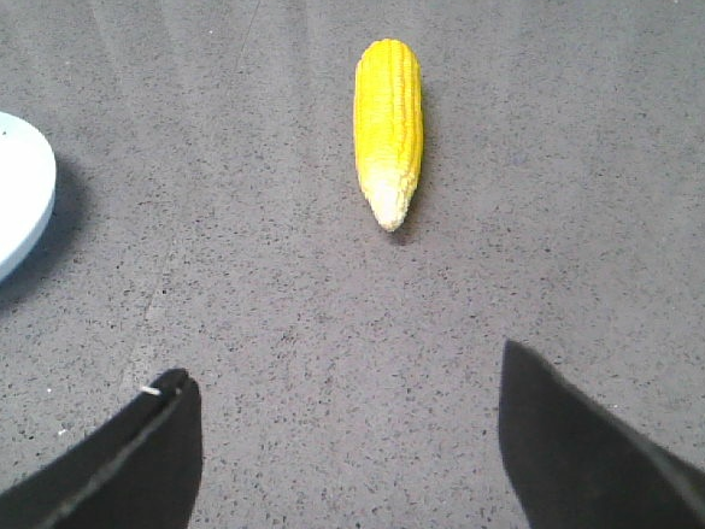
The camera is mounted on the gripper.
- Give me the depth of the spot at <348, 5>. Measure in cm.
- roughly 60 cm
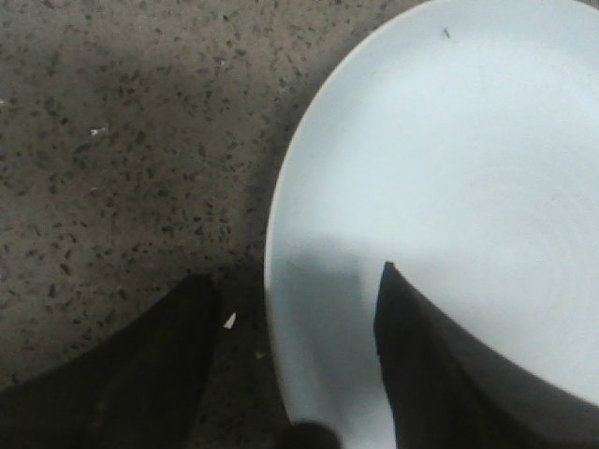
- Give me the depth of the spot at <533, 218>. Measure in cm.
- roughly 17 cm
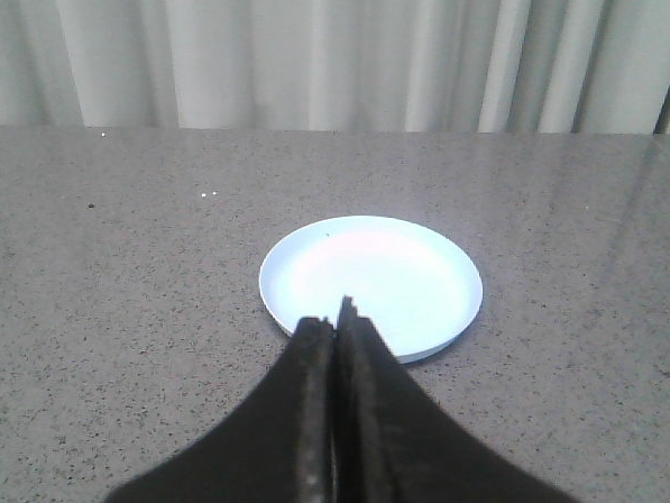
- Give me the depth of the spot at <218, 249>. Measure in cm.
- roughly 52 cm
